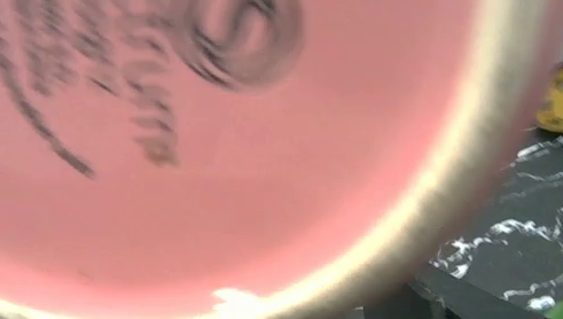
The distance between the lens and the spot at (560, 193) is 21.1 inches.
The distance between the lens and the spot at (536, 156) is 23.5 inches.
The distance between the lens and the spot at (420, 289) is 3.8 inches.
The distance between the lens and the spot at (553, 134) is 24.2 inches.
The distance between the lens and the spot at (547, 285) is 18.0 inches.
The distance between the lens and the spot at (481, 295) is 3.7 inches.
